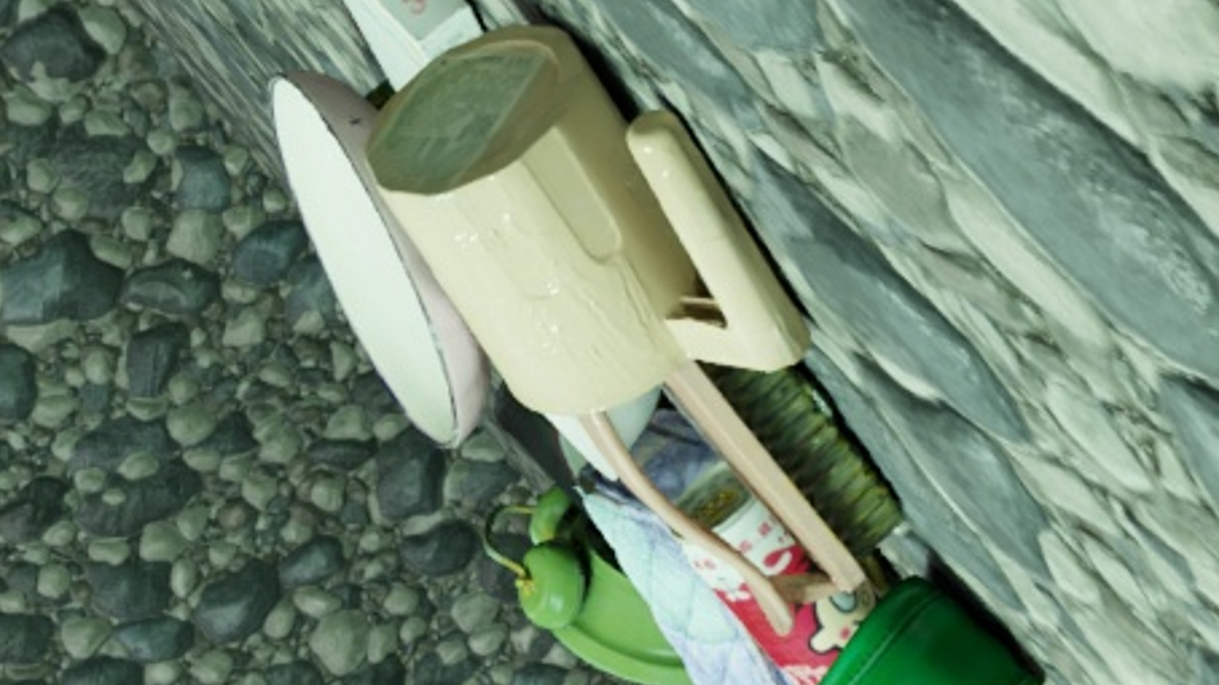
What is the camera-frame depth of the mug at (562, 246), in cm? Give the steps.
Edges: (449, 49), (666, 385)
Real size parallel to the image plane ≈ 12.9 cm
Apparent size = √((666 - 449)² + (385 - 49)²) = 400 px
Focal length ≈ 2460 px
Depth = focal length · real size / apparent size = 2460 · 12.9 / 400 = 79.3 cm
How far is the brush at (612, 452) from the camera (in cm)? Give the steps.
Edges: (596, 414), (893, 528)
Real size parallel to the image plane ≈ 11.3 cm
Apparent size = √((893 - 596)² + (528 - 414)²) = 318 px
Depth = focal length · real size / apparent size = 2460 · 11.3 / 318 = 87.4 cm
